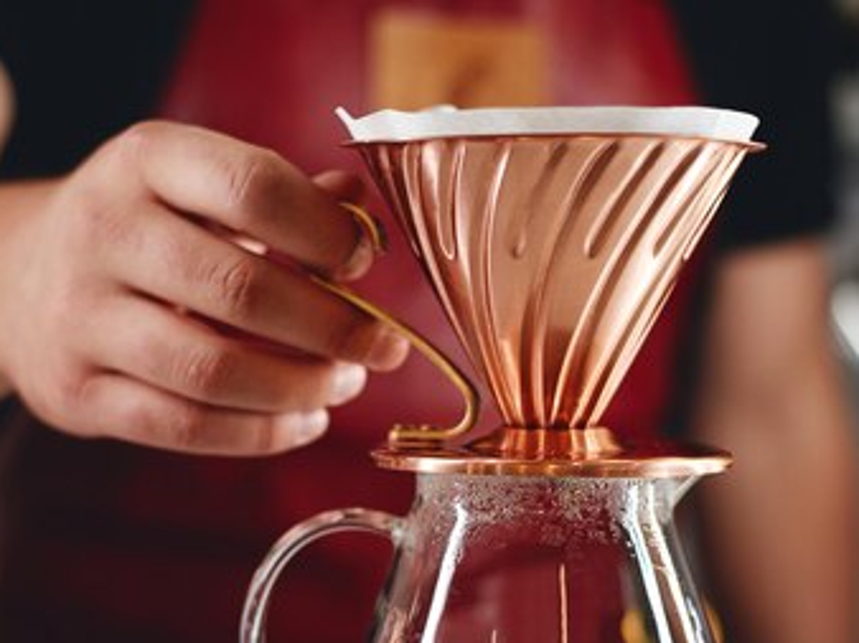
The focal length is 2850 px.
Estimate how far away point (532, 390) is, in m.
0.767
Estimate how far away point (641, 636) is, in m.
0.771
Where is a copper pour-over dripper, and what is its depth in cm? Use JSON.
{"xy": [547, 275], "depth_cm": 74.7}
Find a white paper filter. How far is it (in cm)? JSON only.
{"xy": [550, 123], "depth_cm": 71.8}
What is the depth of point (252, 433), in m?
0.875
